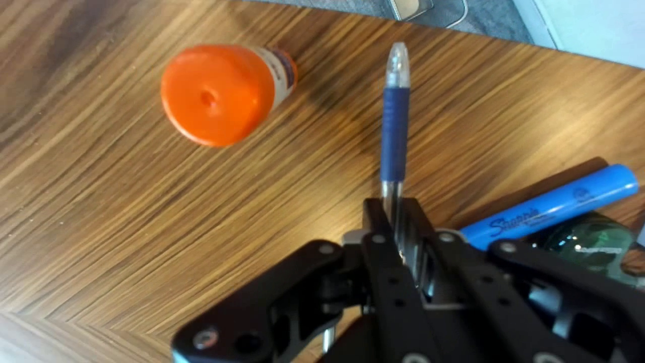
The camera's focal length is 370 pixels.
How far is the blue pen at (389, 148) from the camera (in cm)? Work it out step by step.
Real span ≈ 1.1 cm
Opposite edges: (381, 148), (406, 149)
Apparent span = √((406 − 381)² + (149 − 148)²) = 25 px
Distance = focal length × real span ÷ apparent span = 370 × 1.1 ÷ 25 = 16.3 cm
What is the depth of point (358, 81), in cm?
19.3
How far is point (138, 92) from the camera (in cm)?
19.8
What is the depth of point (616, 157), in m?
0.207
